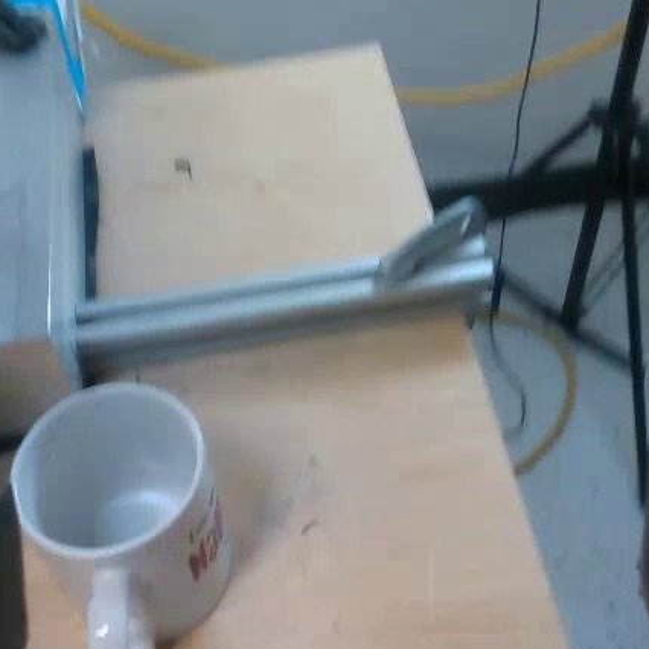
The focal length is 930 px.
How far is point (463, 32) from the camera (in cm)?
132.1
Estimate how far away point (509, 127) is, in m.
1.468
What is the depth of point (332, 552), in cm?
45.4
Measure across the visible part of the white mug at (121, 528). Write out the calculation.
True size ≈ 7.9 cm
Edge pixels: (37, 549), (220, 504)
Size in pixels = √((220 − 37)² + (549 − 504)²) = 188 px
